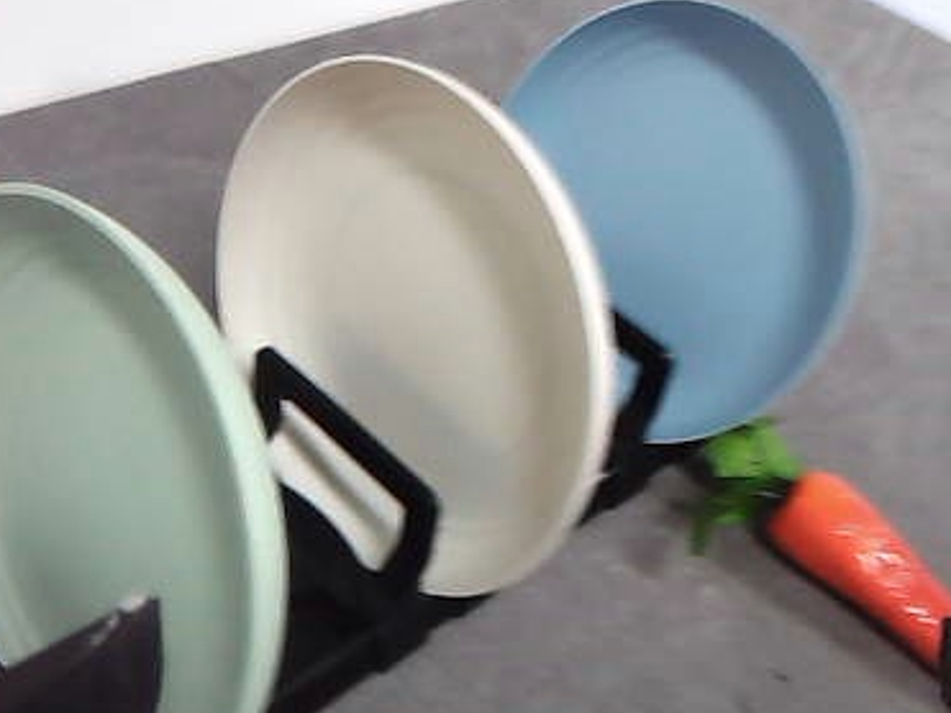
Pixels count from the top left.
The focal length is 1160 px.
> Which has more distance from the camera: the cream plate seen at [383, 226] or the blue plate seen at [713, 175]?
The blue plate
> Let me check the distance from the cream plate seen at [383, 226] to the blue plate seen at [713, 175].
16.5cm
